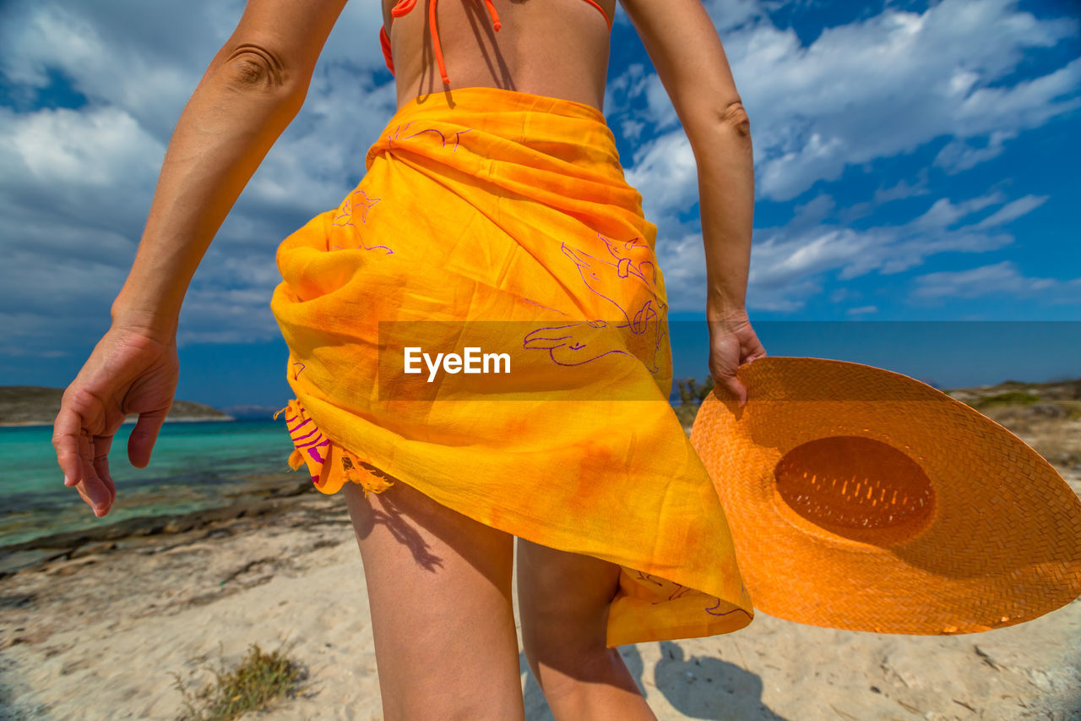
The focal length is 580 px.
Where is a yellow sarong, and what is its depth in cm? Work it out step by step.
Location: (534, 299)
Edge pixels: (374, 143), (694, 636)
Apparent span = sqrt((694 - 374)**2 + (636 - 143)**2) = 588 px
Real span ~ 63.2 cm
Depth = focal length * real span / apparent span = 580 * 63.2 / 588 = 62.3 cm
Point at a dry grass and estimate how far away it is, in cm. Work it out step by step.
Location: (241, 687)
Edge pixels: (178, 717), (296, 666)
Apparent span = sqrt((296 - 178)**2 + (717 - 666)**2) = 129 px
Real span ~ 34.4 cm
Depth = focal length * real span / apparent span = 580 * 34.4 / 129 = 154.7 cm
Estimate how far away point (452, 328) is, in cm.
59.7
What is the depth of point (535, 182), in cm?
69.8
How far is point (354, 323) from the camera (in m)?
0.597
